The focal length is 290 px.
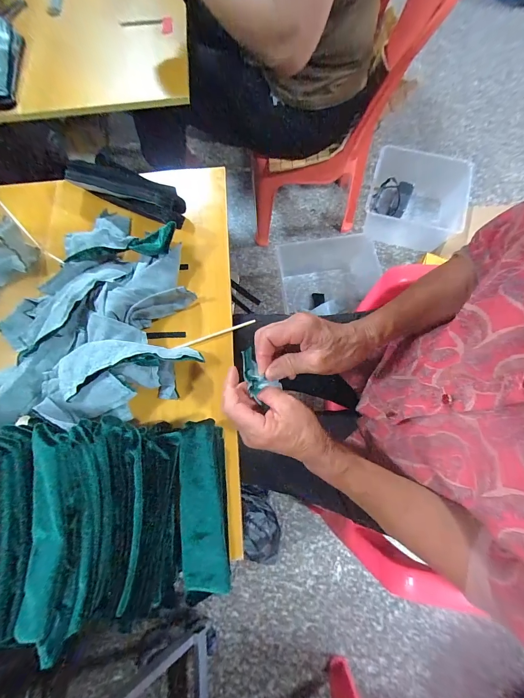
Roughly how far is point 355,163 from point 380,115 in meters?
0.130

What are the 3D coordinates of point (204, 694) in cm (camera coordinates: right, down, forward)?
(-13.4, 79.8, 67.1)

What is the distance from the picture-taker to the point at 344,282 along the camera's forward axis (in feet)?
3.318

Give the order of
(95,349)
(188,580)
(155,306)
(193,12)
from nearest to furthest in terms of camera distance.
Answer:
(188,580), (95,349), (155,306), (193,12)

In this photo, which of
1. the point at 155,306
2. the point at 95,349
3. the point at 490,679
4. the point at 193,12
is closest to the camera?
the point at 95,349

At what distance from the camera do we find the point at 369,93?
655 mm

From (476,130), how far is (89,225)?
1.525 metres

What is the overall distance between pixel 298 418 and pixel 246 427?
57 millimetres

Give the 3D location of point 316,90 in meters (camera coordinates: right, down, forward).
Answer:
(0.109, -0.517, 0.582)

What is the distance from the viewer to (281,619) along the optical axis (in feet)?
2.364

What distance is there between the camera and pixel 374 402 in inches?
14.79

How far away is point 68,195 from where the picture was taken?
49.3cm

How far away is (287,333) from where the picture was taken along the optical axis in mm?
298

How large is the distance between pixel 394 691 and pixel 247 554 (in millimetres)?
438

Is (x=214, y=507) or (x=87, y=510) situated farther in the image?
(x=214, y=507)

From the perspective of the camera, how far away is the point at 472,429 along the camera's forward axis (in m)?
0.284

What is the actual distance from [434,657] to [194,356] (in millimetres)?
915

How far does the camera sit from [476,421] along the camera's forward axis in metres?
0.281

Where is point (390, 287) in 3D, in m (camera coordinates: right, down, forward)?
(0.206, -0.098, 0.466)

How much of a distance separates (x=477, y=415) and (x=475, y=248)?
0.666 ft

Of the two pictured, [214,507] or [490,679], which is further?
[490,679]

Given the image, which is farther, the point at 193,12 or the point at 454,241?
the point at 454,241

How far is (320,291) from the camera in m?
0.985
